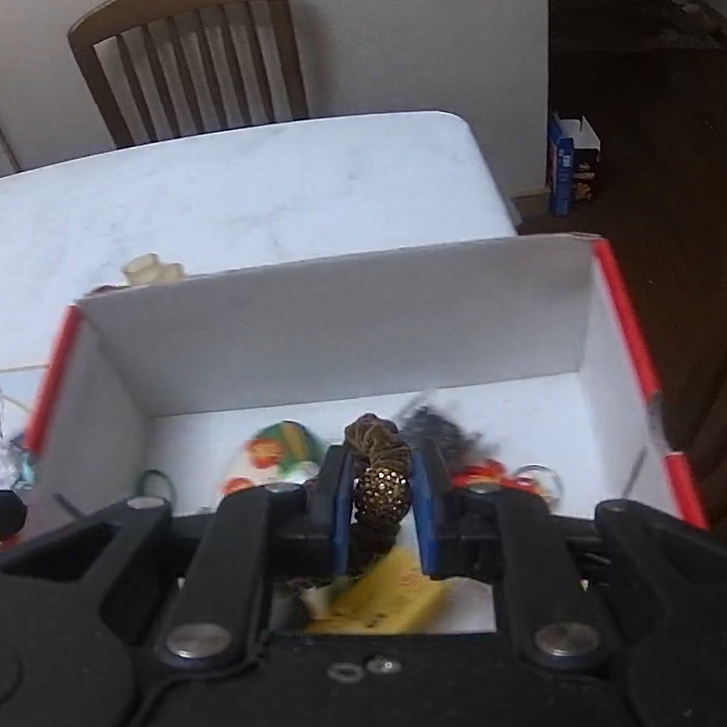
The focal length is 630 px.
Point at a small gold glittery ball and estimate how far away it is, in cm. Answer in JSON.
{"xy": [382, 489], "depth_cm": 13.2}
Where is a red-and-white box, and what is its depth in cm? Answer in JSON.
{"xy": [522, 337], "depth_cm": 34.3}
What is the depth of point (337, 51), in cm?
124.1
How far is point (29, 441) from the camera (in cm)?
25.2
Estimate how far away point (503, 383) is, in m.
0.370
